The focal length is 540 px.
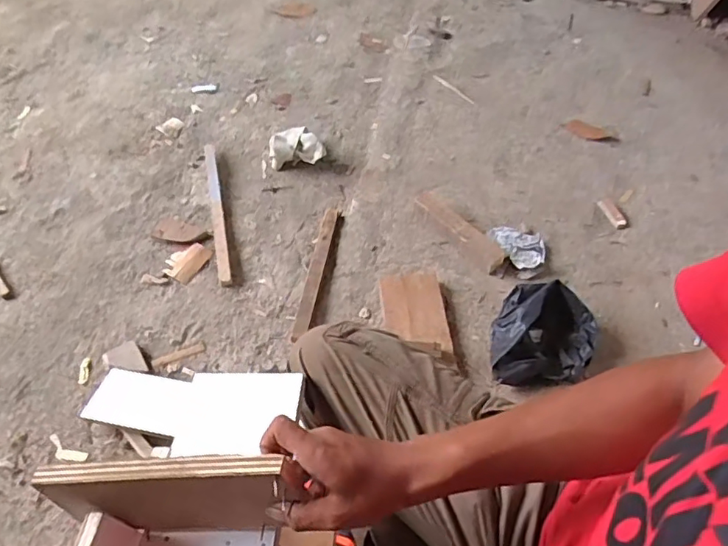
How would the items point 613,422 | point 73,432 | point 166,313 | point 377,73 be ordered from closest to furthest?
point 613,422
point 73,432
point 166,313
point 377,73

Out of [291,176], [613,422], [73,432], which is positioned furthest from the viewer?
[291,176]

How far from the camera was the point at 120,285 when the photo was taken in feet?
3.708

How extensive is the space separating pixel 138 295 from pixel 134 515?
2.256 feet

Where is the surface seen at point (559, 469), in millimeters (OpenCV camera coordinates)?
(159, 160, 441)

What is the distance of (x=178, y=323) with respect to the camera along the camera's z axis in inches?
42.37

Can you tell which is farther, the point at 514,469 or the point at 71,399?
the point at 71,399

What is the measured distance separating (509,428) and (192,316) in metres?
0.799

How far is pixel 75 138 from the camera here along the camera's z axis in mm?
1417

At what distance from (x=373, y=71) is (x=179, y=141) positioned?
613 millimetres

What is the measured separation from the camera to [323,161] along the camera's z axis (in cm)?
135.5

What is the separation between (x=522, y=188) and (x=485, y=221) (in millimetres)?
153

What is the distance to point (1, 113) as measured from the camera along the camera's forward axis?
1466 mm

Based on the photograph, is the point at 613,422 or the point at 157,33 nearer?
the point at 613,422

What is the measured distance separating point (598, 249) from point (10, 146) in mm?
1454

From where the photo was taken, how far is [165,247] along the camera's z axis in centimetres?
119.5

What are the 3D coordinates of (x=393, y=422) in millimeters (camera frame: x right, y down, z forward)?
(32, 160, 582)

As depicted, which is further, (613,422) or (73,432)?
(73,432)

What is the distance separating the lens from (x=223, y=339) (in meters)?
1.055

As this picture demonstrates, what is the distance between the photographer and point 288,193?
1304 millimetres

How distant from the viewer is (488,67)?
1622 millimetres

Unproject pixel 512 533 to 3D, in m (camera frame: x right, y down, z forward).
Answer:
(0.144, 0.253, 0.526)

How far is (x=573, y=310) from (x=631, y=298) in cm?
17.4
